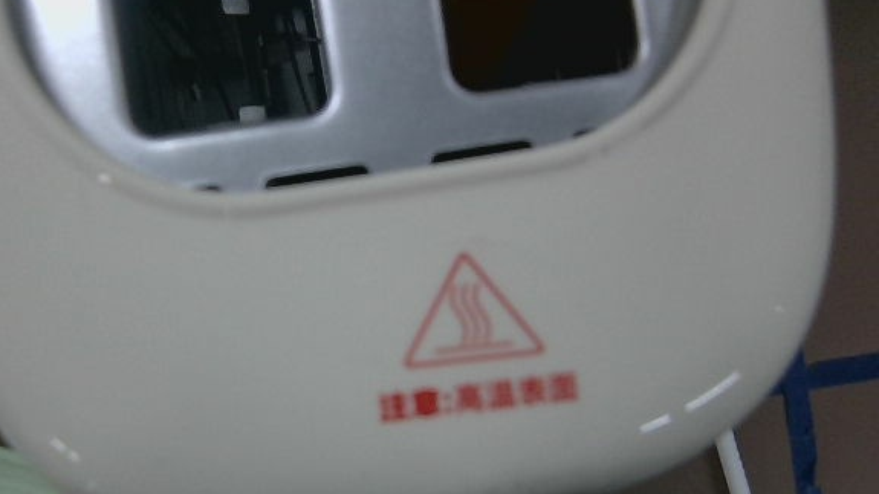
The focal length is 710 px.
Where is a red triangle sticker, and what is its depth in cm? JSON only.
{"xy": [473, 323], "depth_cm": 9.0}
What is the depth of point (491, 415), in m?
0.09
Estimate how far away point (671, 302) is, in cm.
9.3
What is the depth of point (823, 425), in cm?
25.9
